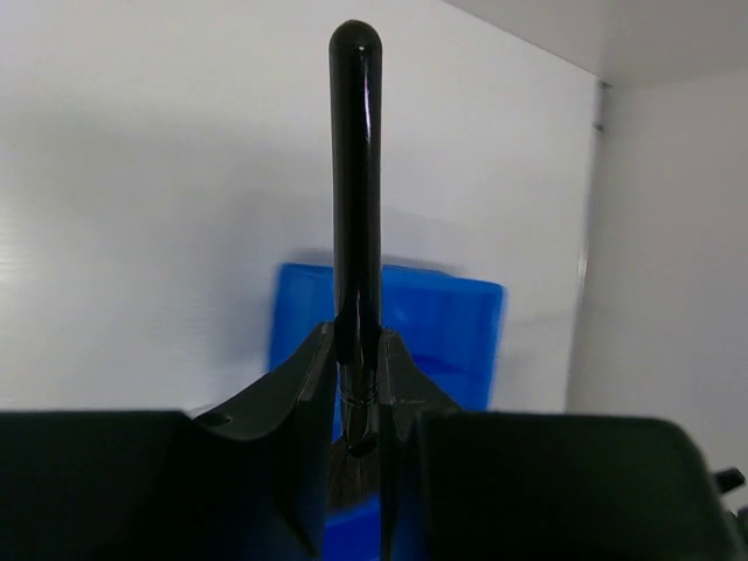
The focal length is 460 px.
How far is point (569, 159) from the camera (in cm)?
61.1
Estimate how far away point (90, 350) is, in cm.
29.6
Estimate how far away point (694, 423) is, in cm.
62.9
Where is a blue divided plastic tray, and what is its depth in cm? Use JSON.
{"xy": [445, 316], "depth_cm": 48.2}
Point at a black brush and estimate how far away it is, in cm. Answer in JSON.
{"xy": [354, 43], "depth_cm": 9.6}
